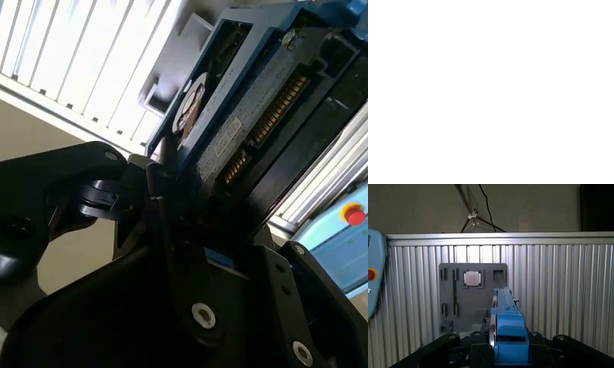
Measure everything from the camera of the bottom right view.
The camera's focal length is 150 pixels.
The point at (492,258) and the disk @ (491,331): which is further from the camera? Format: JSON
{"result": "point at (492,258)"}
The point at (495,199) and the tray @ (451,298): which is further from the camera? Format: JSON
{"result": "point at (495,199)"}
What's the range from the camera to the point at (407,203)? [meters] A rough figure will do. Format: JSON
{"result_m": 1.23}
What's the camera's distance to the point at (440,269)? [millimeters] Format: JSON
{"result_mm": 434}
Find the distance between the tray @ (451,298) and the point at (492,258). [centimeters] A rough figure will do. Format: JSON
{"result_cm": 18}
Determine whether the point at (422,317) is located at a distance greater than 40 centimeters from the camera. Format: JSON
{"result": true}
